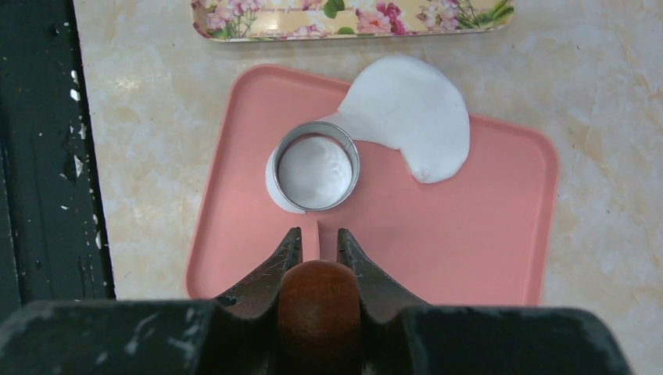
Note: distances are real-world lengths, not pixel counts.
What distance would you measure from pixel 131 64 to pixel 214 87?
75 mm

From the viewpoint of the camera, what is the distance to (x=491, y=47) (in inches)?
12.95

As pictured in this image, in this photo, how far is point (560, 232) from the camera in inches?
12.65

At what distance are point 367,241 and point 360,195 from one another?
41 mm

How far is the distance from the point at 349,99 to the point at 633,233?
0.309 m

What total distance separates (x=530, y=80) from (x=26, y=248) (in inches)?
18.67

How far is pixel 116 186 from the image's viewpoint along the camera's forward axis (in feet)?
0.935

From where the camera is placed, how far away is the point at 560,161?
1.075 feet

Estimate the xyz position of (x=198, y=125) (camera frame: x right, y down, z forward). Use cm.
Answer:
(-11.7, -5.7, 29.6)

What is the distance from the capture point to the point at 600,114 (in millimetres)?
335

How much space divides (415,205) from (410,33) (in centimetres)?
15.7

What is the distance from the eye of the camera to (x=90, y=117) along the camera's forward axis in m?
0.287

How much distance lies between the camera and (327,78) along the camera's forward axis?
29.7 cm

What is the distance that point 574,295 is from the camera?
1.042 ft

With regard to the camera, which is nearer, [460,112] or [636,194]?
[460,112]

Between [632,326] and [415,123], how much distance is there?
0.947 feet

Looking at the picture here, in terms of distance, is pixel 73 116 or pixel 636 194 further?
pixel 636 194

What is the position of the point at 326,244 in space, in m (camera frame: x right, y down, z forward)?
(-0.005, 0.047, 0.296)

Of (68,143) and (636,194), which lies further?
(636,194)

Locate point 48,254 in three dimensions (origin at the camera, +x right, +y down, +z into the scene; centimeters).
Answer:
(-23.2, 5.3, 27.3)

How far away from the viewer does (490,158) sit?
31.7cm
